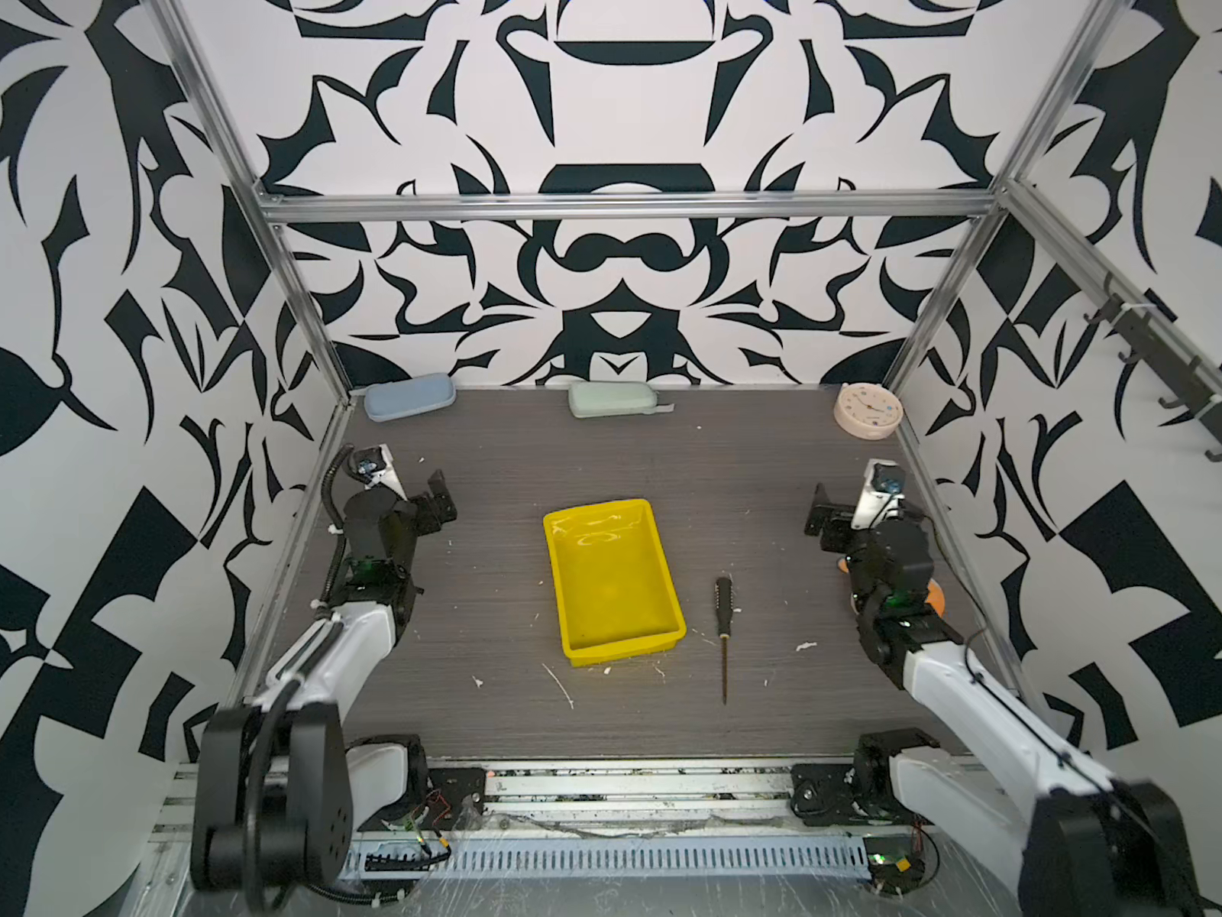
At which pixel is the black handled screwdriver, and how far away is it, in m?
(722, 592), 0.923 m
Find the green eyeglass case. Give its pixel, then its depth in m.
(586, 400), 1.171 m
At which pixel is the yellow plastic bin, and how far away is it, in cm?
(615, 596), 93.0 cm
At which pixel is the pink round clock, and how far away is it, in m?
(867, 410), 1.165 m
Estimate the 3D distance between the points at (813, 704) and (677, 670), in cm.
19.7
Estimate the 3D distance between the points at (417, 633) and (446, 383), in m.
0.519
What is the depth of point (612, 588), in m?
0.936
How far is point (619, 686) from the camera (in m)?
0.846
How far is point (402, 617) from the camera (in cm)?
64.8
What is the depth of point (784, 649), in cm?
88.3
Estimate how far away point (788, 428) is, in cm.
117.4
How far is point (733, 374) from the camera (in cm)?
125.9
